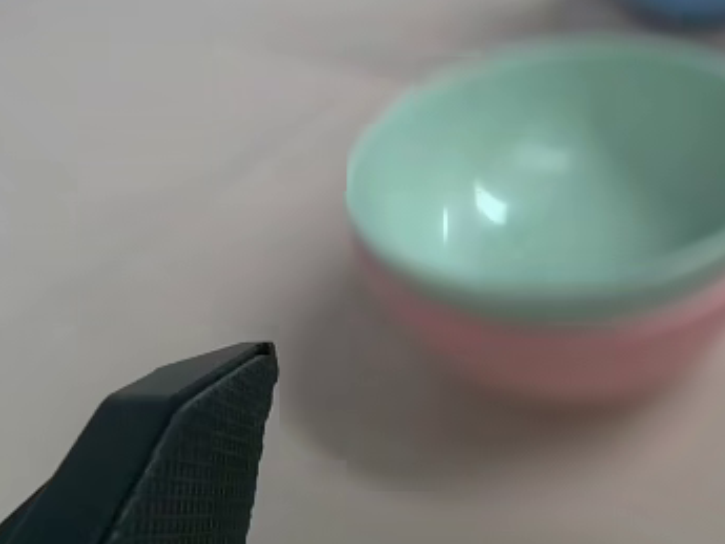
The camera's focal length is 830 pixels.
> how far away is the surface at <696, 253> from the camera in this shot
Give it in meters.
roughly 0.202 m
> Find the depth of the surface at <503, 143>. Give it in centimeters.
roughly 30.7 cm
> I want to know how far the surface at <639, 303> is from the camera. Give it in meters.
roughly 0.204 m
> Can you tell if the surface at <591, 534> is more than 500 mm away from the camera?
no
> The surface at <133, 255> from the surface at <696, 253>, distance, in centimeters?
roughly 23.4 cm
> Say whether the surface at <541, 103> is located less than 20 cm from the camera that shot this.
no
